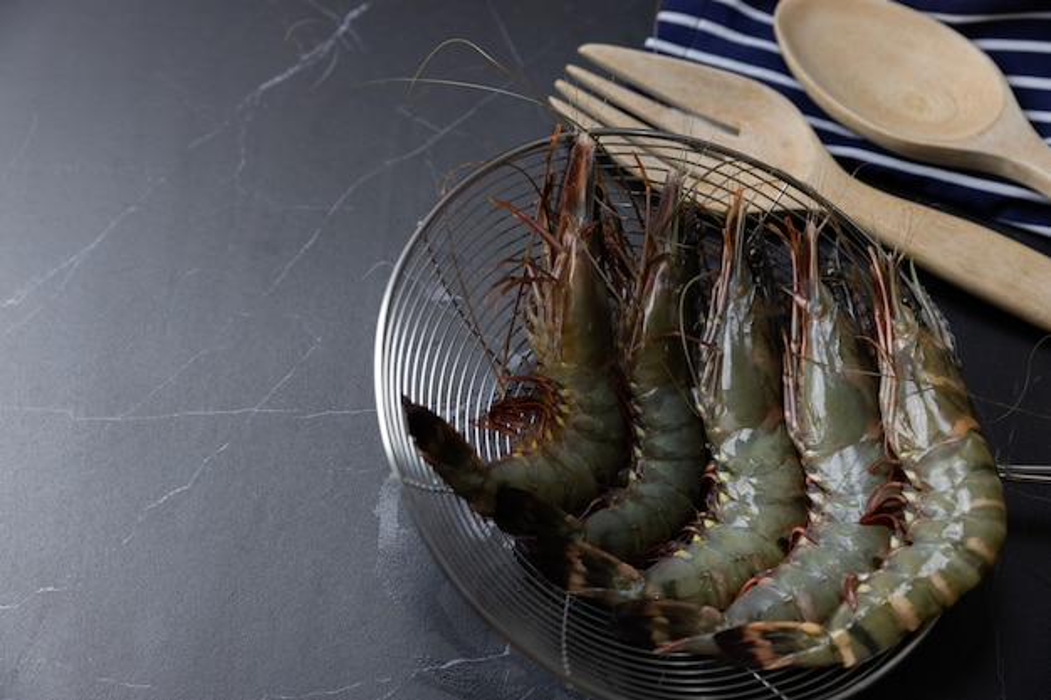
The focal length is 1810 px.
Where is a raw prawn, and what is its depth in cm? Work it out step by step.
Location: (828, 465)
Edges: (778, 620), (815, 227)
Size in the image = sqrt((815 - 778)**2 + (620 - 227)**2) = 395 px
Physical size ~ 14.5 cm
Depth = focal length * physical size / size in the image = 1810 * 14.5 / 395 = 66.4 cm
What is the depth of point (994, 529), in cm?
63.5
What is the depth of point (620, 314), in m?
0.711
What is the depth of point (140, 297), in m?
0.741
